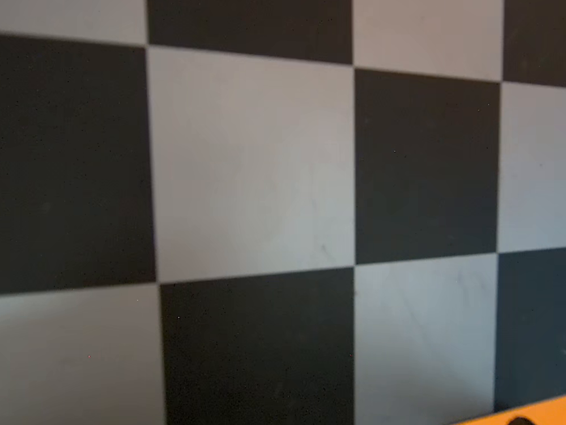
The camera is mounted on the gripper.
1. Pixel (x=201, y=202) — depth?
Pixel (x=201, y=202) sits about 65 mm away.
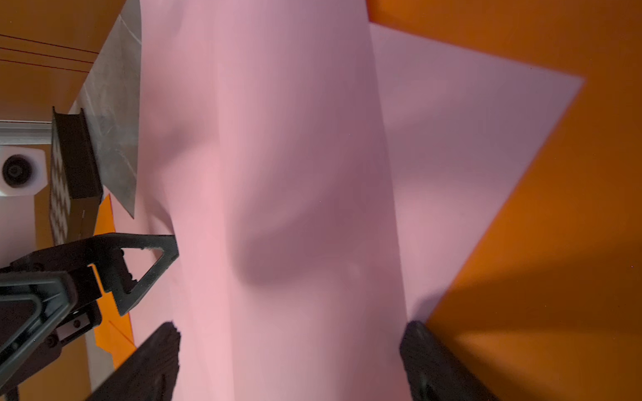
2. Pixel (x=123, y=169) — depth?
Pixel (x=123, y=169) sits about 304 mm away.
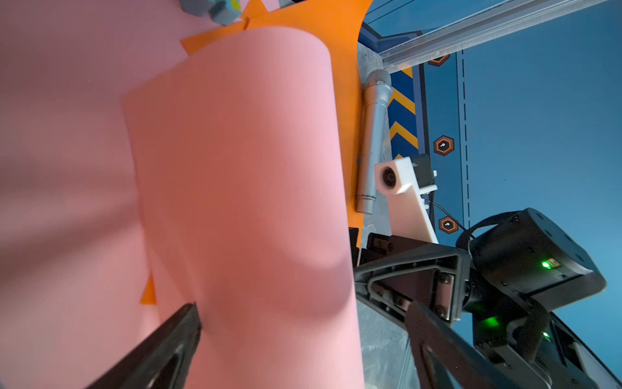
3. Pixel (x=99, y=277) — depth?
Pixel (x=99, y=277) sits about 108 mm away.
